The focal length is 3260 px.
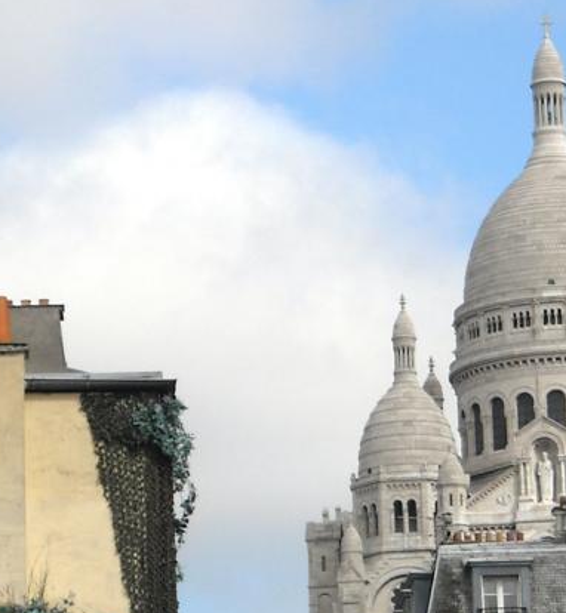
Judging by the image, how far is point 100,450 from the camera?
36.8 m

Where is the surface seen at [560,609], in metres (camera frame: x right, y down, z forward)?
(6.17, 6.73, 72.15)

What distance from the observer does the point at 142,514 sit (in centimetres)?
3721

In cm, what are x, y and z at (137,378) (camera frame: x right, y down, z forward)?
(-167, 82, 3730)

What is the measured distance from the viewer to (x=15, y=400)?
1431 inches

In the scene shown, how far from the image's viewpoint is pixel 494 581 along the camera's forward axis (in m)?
72.8

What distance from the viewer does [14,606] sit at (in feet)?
116

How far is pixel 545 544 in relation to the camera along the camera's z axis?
248ft

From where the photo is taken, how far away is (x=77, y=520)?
3669 cm

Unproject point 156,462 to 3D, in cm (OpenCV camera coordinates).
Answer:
(-145, 179, 3735)

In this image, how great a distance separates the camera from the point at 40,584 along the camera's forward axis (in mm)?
36174

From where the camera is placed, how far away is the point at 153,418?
3728cm
